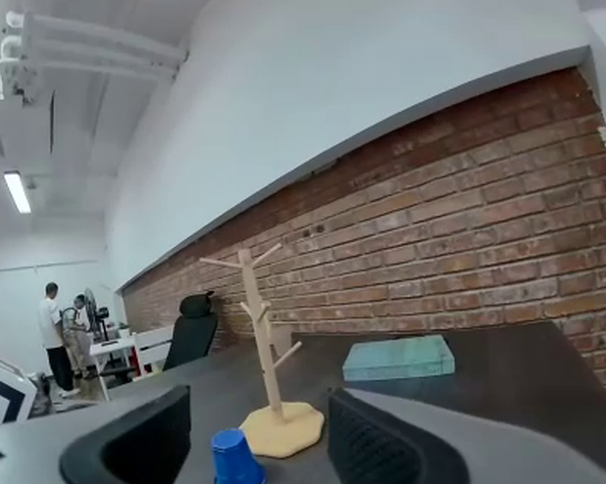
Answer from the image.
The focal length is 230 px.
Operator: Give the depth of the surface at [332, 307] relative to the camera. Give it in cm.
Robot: 93.7 cm
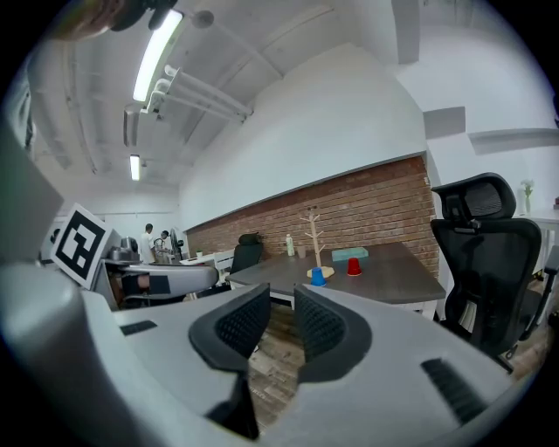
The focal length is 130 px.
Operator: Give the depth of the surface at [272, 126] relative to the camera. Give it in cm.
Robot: 141.6 cm
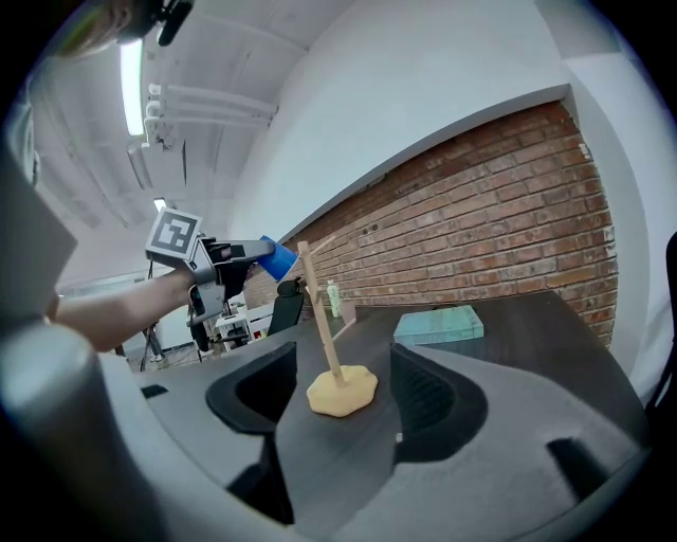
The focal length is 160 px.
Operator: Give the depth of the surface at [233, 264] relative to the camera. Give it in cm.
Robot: 21.3 cm
